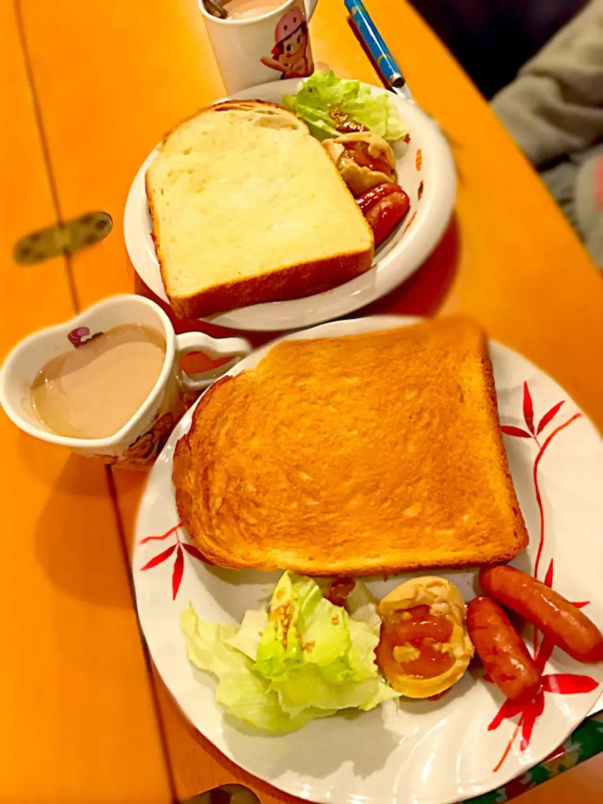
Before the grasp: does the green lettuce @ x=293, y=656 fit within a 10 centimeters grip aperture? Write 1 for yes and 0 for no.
1
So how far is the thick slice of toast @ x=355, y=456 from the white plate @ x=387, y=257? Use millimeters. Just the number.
98
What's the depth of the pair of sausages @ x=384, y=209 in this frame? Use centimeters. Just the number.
46
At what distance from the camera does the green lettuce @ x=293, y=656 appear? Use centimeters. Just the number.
36
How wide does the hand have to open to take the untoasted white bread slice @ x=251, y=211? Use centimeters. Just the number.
12
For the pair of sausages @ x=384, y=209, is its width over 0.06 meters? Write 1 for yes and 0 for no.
0
